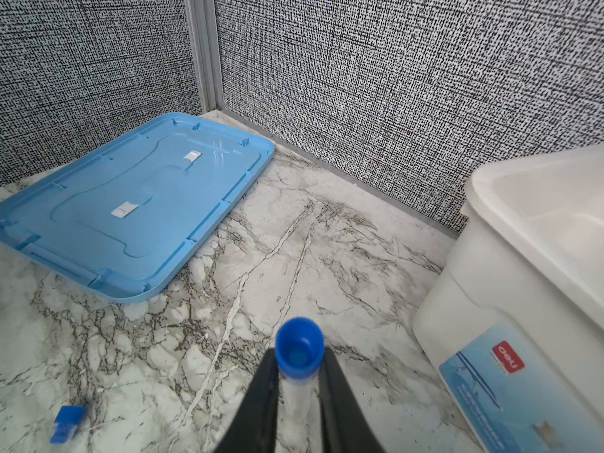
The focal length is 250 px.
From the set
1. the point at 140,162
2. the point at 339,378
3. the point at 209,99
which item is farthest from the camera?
the point at 209,99

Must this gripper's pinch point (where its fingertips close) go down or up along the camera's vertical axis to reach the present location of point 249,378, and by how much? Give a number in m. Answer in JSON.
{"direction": "down", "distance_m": 0.079}

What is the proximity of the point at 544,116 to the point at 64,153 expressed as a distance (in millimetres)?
721

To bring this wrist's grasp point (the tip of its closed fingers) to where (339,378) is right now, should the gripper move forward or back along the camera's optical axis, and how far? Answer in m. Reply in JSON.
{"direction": "back", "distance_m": 0.019}

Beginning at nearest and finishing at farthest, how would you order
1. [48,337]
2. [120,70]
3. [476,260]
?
[476,260], [48,337], [120,70]

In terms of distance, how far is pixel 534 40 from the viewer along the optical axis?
10.49 inches

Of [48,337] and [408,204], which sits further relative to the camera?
[408,204]

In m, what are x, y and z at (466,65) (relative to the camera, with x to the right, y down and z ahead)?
(0.204, -0.188, 0.310)

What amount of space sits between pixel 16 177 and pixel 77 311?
13.07 inches

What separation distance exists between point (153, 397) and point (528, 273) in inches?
11.02

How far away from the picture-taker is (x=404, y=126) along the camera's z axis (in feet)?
1.276

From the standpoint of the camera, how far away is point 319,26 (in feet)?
1.285

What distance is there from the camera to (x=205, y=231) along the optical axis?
31.9 cm

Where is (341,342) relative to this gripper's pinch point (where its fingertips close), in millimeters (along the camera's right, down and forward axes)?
(42, 62, 163)

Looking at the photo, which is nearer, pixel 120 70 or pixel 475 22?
pixel 475 22

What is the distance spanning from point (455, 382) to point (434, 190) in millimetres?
269

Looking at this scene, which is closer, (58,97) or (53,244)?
(53,244)

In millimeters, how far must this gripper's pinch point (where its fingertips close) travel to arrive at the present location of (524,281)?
138

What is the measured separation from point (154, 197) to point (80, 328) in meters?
0.171

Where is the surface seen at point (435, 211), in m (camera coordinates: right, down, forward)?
(0.218, -0.024, 0.418)

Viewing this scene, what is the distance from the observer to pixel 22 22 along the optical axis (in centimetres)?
33.5

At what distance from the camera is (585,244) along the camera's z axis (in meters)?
0.269

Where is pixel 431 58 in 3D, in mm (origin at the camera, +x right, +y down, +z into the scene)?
(170, -207, 328)

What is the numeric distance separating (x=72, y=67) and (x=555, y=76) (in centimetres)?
66.2

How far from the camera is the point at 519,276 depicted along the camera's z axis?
0.148 m

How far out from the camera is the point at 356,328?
0.885 feet

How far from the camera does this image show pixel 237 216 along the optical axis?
35.7 cm
